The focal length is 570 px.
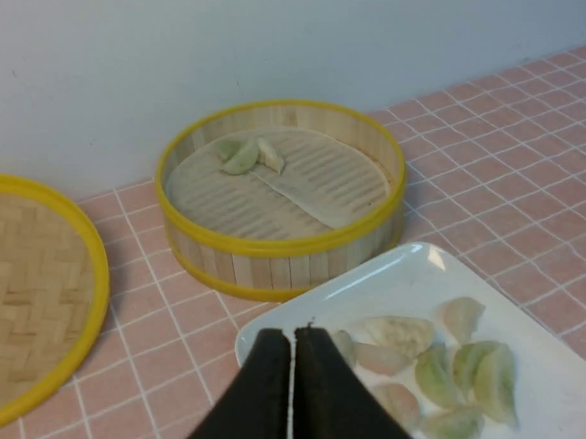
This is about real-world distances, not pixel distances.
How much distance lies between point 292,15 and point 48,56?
269 mm

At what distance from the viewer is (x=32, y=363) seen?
1.604ft

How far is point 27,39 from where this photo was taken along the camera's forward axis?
54.7 centimetres

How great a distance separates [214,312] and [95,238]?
5.40 inches

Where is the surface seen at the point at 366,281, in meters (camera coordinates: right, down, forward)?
(0.070, 0.059, 0.545)

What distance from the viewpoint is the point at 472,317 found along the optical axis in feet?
1.666

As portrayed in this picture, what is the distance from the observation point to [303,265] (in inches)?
20.59

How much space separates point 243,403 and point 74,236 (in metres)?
0.520

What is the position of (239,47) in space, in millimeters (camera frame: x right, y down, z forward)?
(-61, -196, 657)

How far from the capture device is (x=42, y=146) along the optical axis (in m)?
0.617

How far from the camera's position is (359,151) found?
0.674 m

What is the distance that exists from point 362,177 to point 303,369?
55.4cm

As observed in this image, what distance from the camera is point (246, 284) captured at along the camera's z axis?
53.7 cm

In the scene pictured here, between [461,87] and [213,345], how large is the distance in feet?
1.846

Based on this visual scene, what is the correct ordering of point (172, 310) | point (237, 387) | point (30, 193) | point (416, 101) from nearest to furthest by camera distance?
point (237, 387) < point (172, 310) < point (30, 193) < point (416, 101)

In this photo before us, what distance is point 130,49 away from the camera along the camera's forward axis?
1.968ft

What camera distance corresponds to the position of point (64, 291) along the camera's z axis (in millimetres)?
533

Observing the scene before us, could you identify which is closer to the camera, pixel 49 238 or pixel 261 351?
pixel 261 351

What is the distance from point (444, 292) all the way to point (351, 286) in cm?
8.6

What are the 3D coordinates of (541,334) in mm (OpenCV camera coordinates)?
(206, 96, 482)

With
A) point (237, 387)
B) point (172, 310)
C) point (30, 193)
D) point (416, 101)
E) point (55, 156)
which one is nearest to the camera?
point (237, 387)

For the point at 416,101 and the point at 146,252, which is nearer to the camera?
the point at 146,252
